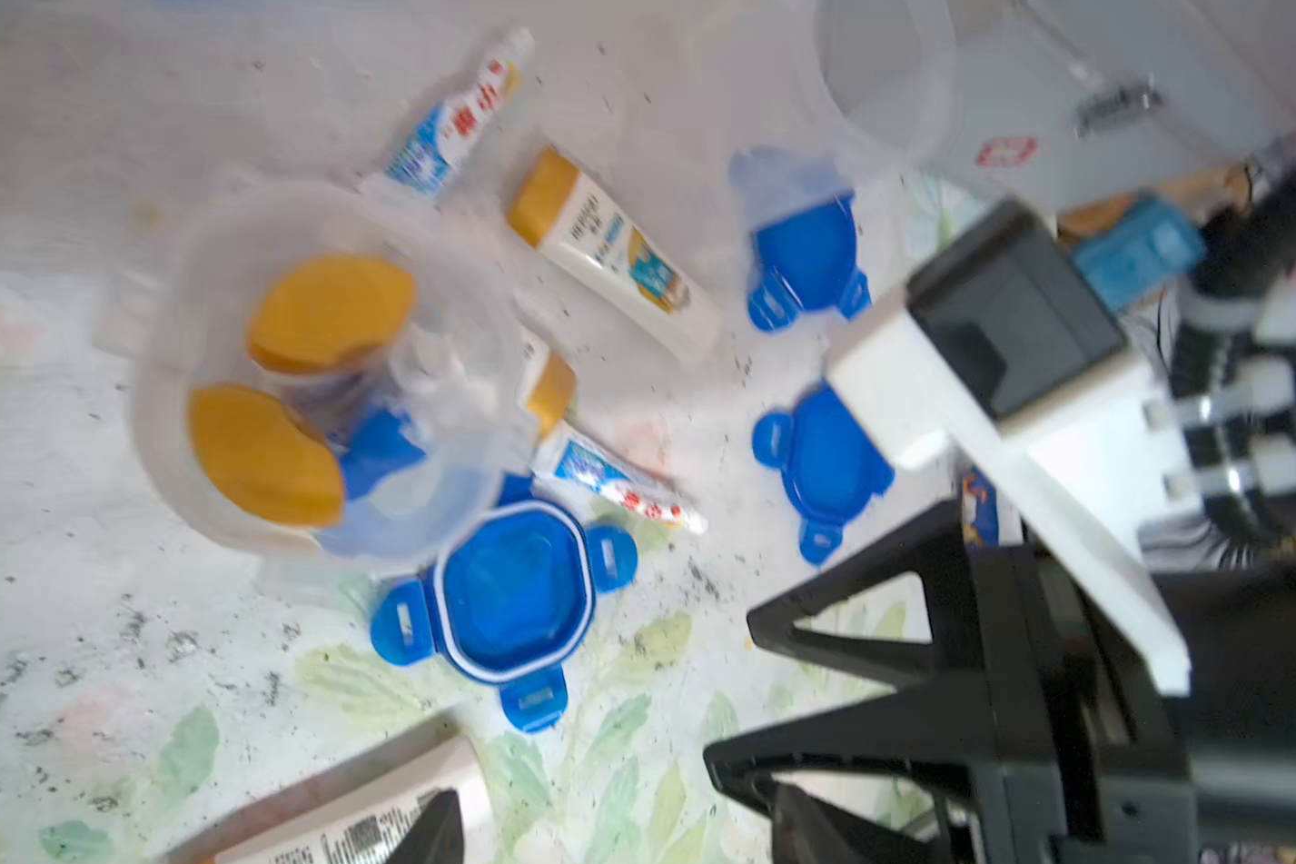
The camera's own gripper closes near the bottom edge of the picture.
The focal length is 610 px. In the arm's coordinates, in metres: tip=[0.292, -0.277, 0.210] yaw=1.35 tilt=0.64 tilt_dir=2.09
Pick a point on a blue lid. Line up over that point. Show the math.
Blue lid: pixel (810, 443)
Going straight down, the gripper lands at: (408, 585)
Gap right in the picture: about 0.243 m
Gap up in the picture: about 0.056 m
Picture right, in the arm's axes = (cos(yaw), sin(yaw)) = (cos(1.35), sin(1.35)) = (0.219, 0.976)
Picture up, in the arm's axes = (-sin(yaw), cos(yaw)) = (-0.976, 0.219)
Move = gap right * picture right + gap up * picture up = 0.243 * (0.219, 0.976) + 0.056 * (-0.976, 0.219) = (-0.001, 0.249) m
Target = tip + move = (0.292, -0.277) + (-0.001, 0.249) = (0.291, -0.028) m
Length of the move = sqrt((-0.001)^2 + 0.249^2) = 0.249 m
Lined up before the move (within 0.02 m)? 0.249 >= 0.02, so no
